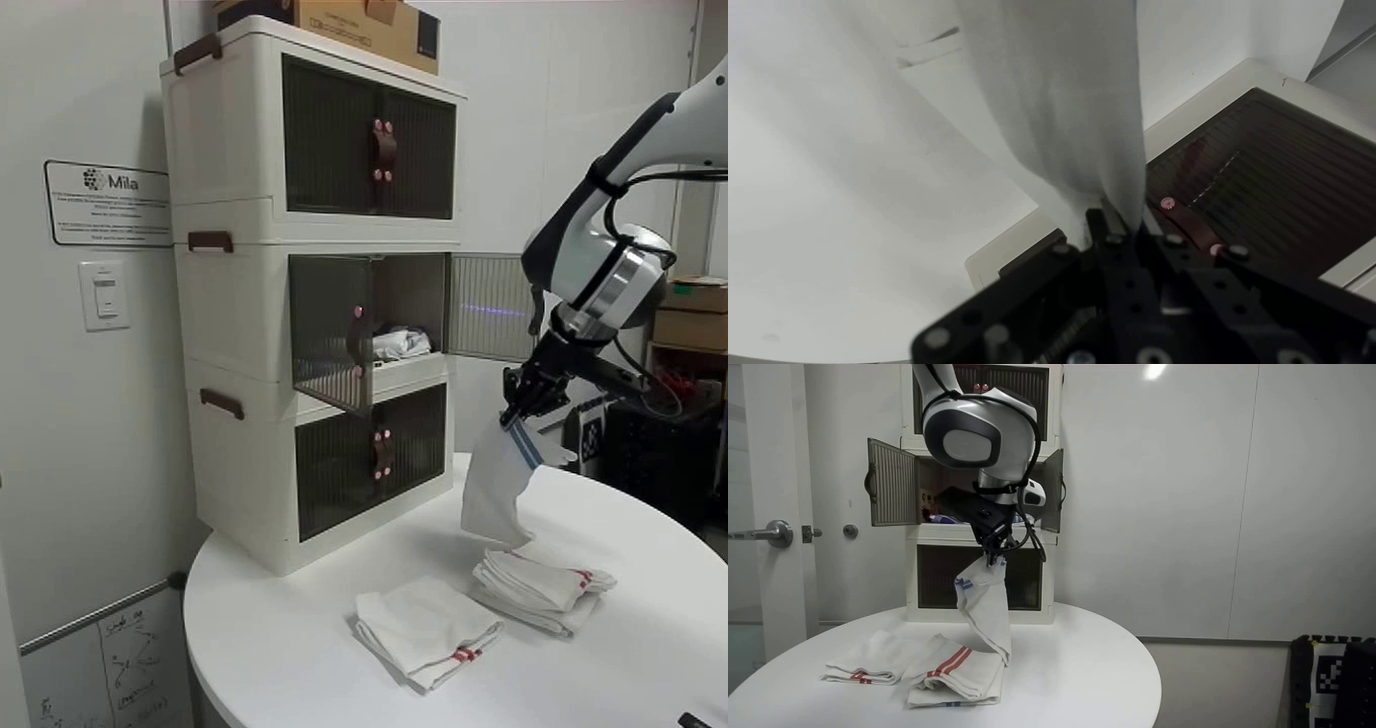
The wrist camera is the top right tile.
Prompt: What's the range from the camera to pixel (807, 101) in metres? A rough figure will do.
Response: 0.30 metres.

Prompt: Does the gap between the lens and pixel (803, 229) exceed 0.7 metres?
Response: No.

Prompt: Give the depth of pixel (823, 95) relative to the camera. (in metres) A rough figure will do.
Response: 0.30 metres.

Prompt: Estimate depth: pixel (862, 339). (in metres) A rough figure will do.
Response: 0.50 metres.

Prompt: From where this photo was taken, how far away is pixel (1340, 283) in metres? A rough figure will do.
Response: 0.28 metres.

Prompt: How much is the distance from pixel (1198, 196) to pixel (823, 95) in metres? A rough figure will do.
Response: 0.36 metres.

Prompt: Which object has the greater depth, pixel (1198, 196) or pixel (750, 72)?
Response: Pixel (1198, 196).

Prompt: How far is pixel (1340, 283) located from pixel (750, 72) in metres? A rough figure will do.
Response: 0.47 metres.

